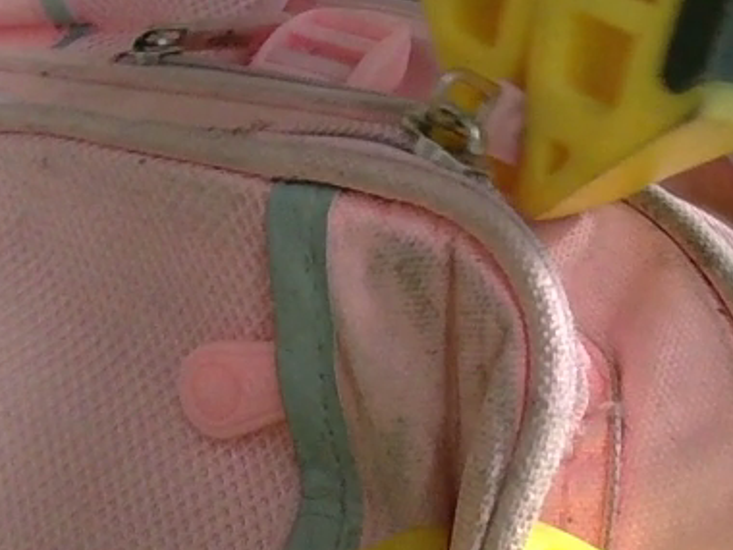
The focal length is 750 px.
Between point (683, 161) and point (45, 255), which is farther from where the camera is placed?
point (45, 255)

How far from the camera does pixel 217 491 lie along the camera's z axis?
104mm

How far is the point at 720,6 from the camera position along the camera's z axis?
0.069 meters

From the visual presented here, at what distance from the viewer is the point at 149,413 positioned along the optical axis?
11.1 cm

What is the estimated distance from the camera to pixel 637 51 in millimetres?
79

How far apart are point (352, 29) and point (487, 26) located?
0.072m

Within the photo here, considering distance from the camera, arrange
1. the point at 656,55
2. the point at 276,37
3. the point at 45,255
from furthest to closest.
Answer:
the point at 276,37 > the point at 45,255 > the point at 656,55

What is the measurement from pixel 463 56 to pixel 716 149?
36 millimetres

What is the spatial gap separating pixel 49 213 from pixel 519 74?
78 millimetres

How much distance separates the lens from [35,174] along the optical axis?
12.9 centimetres

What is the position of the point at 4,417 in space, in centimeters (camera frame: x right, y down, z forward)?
(-5.5, 2.2, 12.1)

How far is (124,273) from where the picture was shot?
118mm

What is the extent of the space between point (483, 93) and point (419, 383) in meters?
0.040

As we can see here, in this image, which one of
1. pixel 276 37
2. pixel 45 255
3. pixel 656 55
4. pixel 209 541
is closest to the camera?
pixel 656 55

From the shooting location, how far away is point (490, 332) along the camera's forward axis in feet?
0.278

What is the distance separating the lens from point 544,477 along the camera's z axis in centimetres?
7.7

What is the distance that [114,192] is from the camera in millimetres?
120

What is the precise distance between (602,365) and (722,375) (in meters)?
0.015

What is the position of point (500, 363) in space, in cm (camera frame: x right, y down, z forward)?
(1.5, 1.0, 8.2)

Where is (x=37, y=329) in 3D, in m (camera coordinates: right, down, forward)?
(-0.050, 0.008, 0.123)

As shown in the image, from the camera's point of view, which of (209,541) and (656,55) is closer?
(656,55)

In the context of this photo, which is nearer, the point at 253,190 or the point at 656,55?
the point at 656,55

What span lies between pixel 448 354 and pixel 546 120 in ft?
0.107
